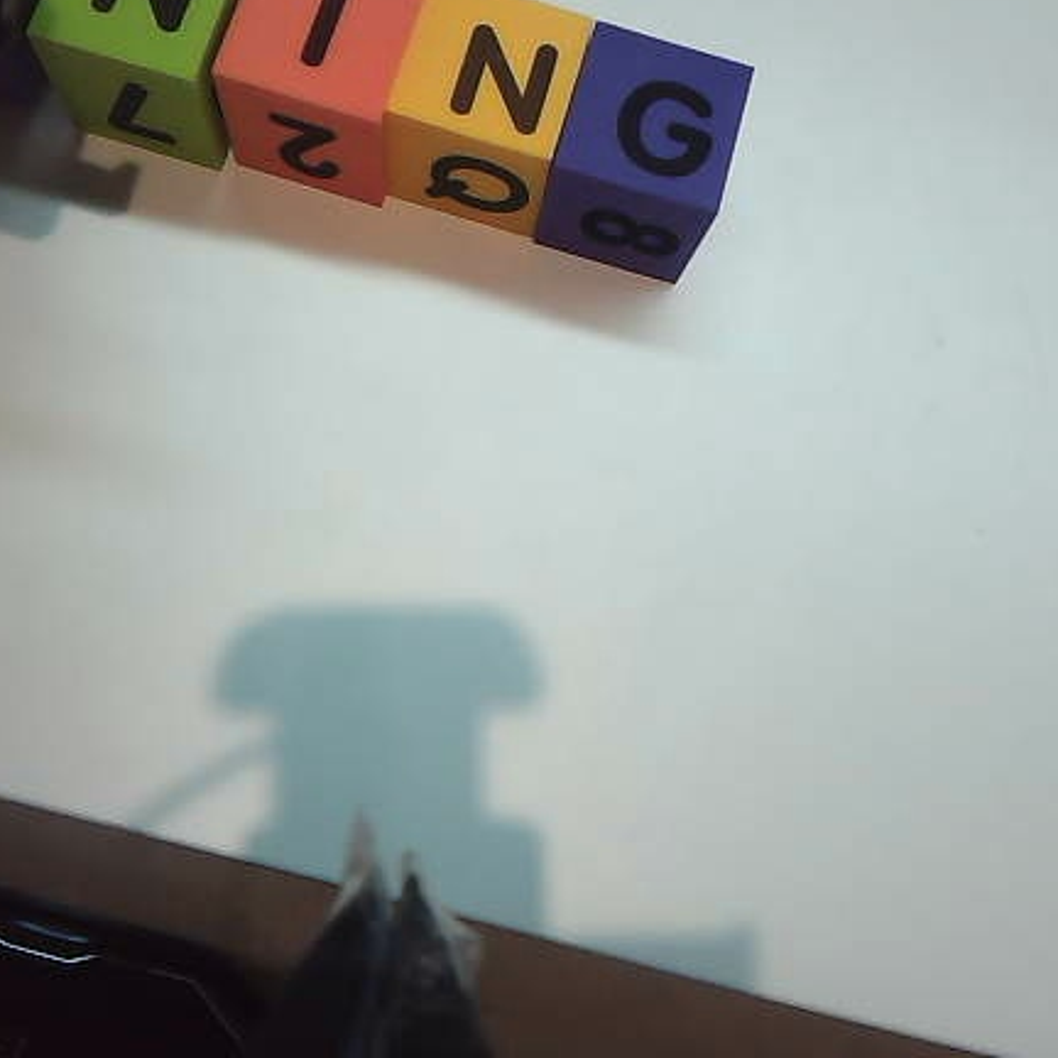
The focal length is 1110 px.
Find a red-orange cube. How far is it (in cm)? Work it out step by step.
Position in the image: (309, 60)
Opposite edges: (227, 39), (391, 88)
Size in pixels = √((391 − 227)² + (88 − 39)²) = 171 px
Real size ≈ 5.0 cm
Distance = focal length × real size / size in pixels = 1110 × 5.0 / 171 = 32.5 cm
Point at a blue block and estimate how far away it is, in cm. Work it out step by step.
Position in the image: (640, 165)
Opposite edges: (612, 263), (678, 45)
Size in pixels = √((678 − 612)² + (263 − 45)²) = 228 px
Real size ≈ 6.9 cm
Distance = focal length × real size / size in pixels = 1110 × 6.9 / 228 = 33.6 cm
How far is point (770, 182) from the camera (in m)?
0.389
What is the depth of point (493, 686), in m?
0.337
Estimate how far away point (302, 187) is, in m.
0.372
